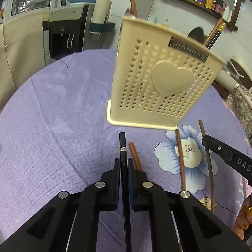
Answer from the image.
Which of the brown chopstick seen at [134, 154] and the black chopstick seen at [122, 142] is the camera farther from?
the brown chopstick
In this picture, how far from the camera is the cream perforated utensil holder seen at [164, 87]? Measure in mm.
138 mm
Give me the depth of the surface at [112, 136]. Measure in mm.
178 mm
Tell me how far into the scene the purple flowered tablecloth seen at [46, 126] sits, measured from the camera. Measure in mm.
161 mm
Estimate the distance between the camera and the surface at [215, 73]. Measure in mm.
115 mm
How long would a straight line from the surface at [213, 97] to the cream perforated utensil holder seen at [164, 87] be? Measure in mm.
371 mm
